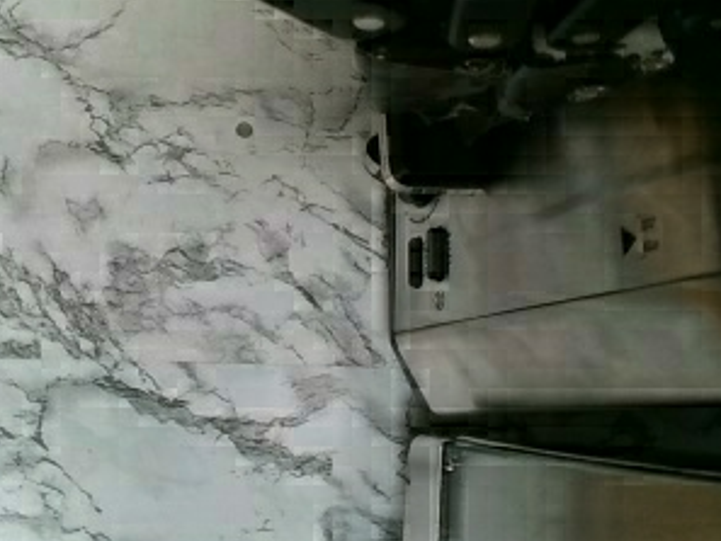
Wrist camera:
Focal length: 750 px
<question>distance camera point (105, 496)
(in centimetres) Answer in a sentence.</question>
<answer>Point (105, 496) has a depth from the camera of 24.0 cm.</answer>
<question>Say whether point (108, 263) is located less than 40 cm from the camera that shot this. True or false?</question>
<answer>true</answer>
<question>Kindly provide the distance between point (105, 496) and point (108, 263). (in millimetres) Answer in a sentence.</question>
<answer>The direct distance between point (105, 496) and point (108, 263) works out to 77 mm.</answer>
